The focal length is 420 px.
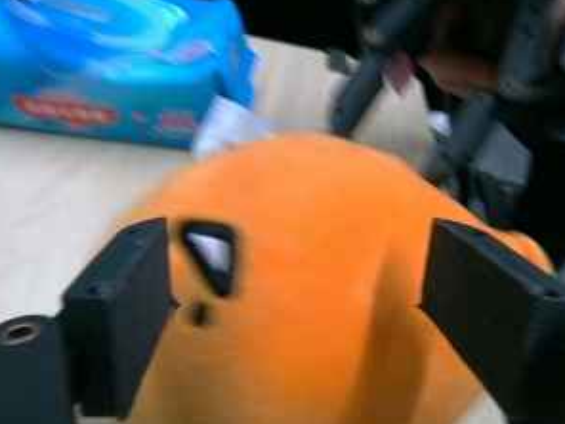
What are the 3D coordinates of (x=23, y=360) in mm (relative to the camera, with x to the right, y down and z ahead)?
(-35, 20, 54)

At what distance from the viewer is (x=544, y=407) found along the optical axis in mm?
72

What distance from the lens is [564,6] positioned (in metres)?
0.171

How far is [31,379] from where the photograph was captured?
0.167 ft

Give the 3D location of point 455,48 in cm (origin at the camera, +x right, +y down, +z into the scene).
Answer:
(9.0, -8.6, 22.3)

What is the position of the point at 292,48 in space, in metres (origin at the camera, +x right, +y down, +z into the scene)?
(0.010, -0.165, 0.422)

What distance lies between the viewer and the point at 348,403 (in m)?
0.114

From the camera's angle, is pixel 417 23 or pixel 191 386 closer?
pixel 191 386

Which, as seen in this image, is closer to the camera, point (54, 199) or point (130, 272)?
point (130, 272)

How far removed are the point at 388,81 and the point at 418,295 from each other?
11.6 cm

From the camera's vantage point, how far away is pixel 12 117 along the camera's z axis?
9.87 inches

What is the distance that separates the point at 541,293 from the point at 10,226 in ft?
0.768

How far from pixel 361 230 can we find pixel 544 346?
58mm

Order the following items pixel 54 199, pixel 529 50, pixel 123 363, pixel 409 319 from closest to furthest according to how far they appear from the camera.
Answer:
pixel 123 363 < pixel 409 319 < pixel 529 50 < pixel 54 199

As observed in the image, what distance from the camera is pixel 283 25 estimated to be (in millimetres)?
482

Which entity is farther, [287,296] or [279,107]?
[279,107]

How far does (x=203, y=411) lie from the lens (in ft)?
0.374

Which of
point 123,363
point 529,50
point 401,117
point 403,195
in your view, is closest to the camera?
point 123,363

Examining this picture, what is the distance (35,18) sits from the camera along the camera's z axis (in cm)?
23.7

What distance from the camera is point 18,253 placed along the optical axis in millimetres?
200

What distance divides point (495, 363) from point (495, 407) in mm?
141

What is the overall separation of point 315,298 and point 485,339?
0.048 metres

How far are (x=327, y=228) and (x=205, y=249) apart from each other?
41mm
